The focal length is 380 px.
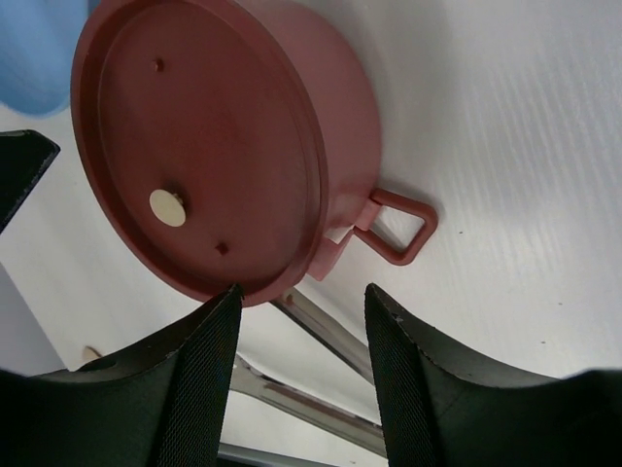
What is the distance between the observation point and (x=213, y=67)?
0.493ft

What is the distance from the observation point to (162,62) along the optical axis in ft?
0.531

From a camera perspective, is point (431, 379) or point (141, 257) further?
point (141, 257)

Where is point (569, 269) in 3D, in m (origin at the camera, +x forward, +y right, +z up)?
(0.173, 0.118, -0.015)

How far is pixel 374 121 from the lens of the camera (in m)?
0.181

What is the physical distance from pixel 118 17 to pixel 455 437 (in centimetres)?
18.7

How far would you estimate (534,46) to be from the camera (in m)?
0.147

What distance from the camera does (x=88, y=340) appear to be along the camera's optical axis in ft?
1.533

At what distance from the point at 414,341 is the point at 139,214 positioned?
175 mm

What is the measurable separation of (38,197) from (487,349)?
43.1 centimetres

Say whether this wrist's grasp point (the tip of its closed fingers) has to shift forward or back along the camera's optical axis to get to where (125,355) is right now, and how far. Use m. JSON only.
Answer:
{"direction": "back", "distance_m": 0.070}

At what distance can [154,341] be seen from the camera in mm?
89

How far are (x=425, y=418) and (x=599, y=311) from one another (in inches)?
5.86

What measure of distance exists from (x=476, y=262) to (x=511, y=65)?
9.1 cm

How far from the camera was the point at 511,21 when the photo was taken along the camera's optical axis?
0.147 m

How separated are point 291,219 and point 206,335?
0.076 metres

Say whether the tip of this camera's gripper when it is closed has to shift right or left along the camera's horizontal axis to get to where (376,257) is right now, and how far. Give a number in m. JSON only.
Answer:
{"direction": "right", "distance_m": 0.042}

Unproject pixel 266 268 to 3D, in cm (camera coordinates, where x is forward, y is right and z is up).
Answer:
(18.2, -2.1, -1.5)

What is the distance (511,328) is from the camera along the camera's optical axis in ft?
0.647

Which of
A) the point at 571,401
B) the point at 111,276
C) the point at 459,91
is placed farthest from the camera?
the point at 111,276

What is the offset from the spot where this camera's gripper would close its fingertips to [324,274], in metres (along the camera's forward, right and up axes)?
(0.021, 0.010, 0.003)

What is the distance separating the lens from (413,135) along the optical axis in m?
0.183

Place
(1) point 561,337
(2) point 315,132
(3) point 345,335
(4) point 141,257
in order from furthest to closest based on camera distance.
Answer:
(3) point 345,335, (4) point 141,257, (1) point 561,337, (2) point 315,132

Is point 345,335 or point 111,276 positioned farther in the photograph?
point 111,276

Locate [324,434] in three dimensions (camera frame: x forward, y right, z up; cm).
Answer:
(31.2, 1.1, -16.3)

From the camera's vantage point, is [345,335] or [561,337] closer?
[561,337]

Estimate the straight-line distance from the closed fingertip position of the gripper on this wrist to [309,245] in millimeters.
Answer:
18
